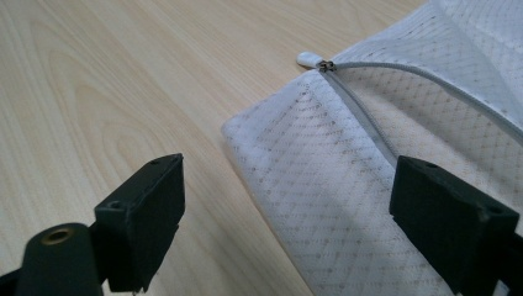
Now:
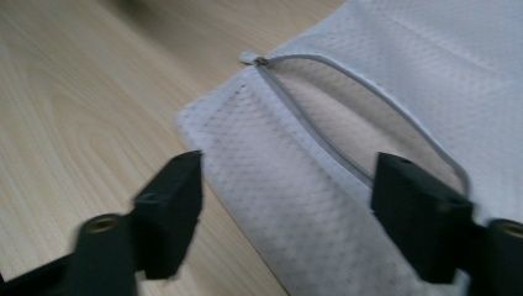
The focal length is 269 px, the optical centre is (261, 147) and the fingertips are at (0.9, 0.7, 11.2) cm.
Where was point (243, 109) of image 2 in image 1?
[304, 122]
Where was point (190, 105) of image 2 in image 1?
[241, 112]
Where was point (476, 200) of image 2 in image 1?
out of view
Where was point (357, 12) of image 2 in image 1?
[436, 17]
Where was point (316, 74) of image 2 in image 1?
[389, 87]
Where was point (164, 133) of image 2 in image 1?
[207, 143]
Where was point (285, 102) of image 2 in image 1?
[358, 119]
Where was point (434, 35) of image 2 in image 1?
out of view
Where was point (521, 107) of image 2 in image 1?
out of view
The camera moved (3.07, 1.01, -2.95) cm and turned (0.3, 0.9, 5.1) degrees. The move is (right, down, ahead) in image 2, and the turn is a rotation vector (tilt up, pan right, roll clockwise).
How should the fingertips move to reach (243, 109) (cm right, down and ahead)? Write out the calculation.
Match in image 1: (304, 122)
Lens distortion: small
Without the rotation = (304, 122) rotated by (-0.3, -0.9, -5.1) degrees = (297, 120)
Shift in x = 297 - 243 = 54 px
Pixels from centre = 297 - 261 = 36 px
Depth = (focal length * move right - pixels from centre * move ahead) / shift = (269 * 3.07 - 36 * (-2.95)) / 54 = (825.83 - (-106.2)) / 54 = 932.03 / 54 = 17.3 cm
Right of the camera = (x - centre x) * depth / focal length = (243 - 261) * 17.3 / 269 = -1.2 cm
Down from the camera = (y - centre y) * depth / focal length = (109 - 147) * 17.3 / 269 = -2.4 cm
From the fingertips = (right, down, depth) - fingertips = (-1.2, -2.4, 17.3) - (0.9, 0.7, 11.2) = (-2.1, -3.1, 6.1) cm
Between the fingers? no
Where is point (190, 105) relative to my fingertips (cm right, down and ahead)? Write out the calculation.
Match in image 1: (241, 112)
Lens distortion: small
Without the rotation = (241, 112) rotated by (-0.3, -0.9, -5.1) degrees = (234, 115)
Shift in x = 234 - 190 = 44 px
Pixels from centre = 234 - 261 = -27 px
Depth = (focal length * move right - pixels from centre * move ahead) / shift = (269 * 3.07 - (-27) * (-2.95)) / 44 = (825.83 - 79.65) / 44 = 746.18 / 44 = 17.0 cm
Right of the camera = (x - centre x) * depth / focal length = (190 - 261) * 17.0 / 269 = -4.5 cm
Down from the camera = (y - centre y) * depth / focal length = (105 - 147) * 17.0 / 269 = -2.7 cm
From the fingertips = (right, down, depth) - fingertips = (-4.5, -2.7, 17.0) - (0.9, 0.7, 11.2) = (-5.4, -3.4, 5.8) cm
Between the fingers? no
